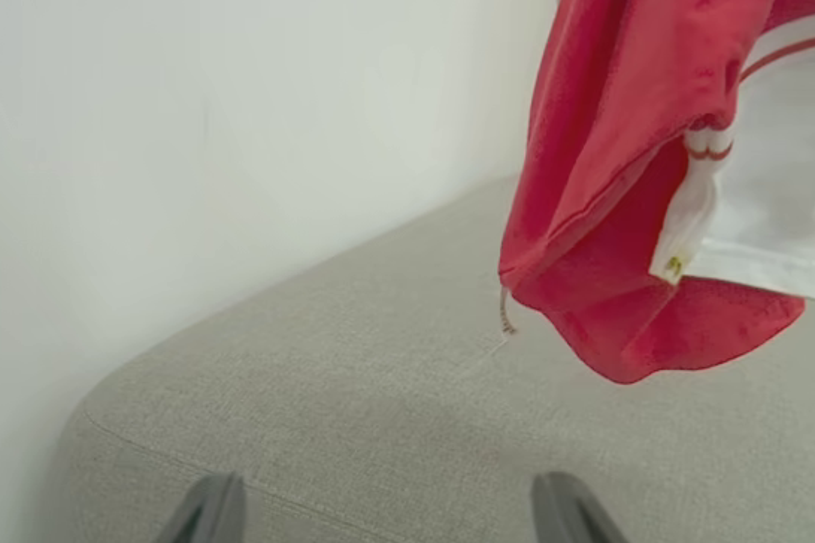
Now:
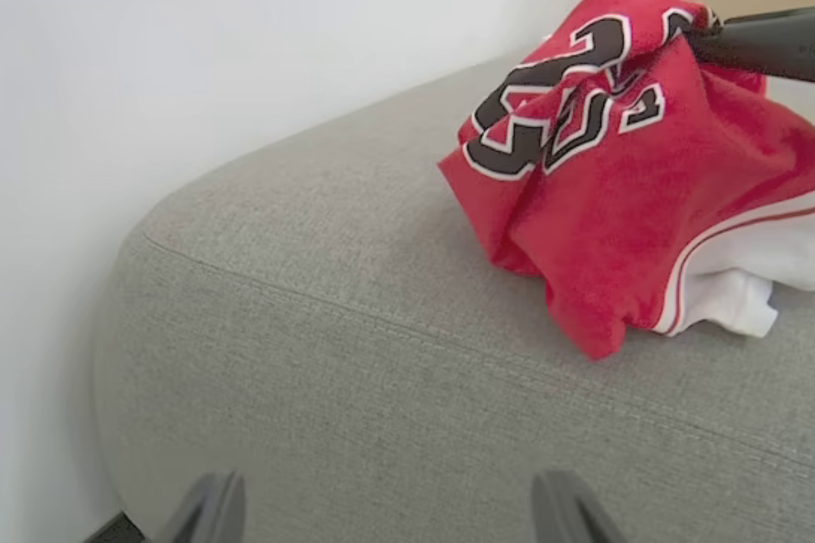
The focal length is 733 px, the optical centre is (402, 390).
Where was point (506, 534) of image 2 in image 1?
out of view
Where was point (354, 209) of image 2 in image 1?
[264, 392]
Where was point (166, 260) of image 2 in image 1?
[101, 438]
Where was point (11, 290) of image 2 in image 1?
out of view
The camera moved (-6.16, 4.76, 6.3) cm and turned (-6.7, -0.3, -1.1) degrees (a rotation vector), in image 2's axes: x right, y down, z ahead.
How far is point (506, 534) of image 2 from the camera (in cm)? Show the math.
In image 1: out of view, so can't triangulate
Depth: about 36.5 cm
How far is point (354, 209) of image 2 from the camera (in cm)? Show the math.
In image 1: (264, 392)
Lens distortion: small
Corrected for the turn = (264, 392) rotated by (6.7, 0.3, 1.1) degrees = (268, 303)
Parallax in y = 303 - 209 = 94 px
Pixels from centre = 303 - 390 = -87 px
Depth = (focal length * move down - pixels from centre * move ahead) / parallax = (733 * 4.76 - (-87) * 6.3) / 94 = (3489.08 - (-548.1)) / 94 = 4037.18 / 94 = 42.9 cm
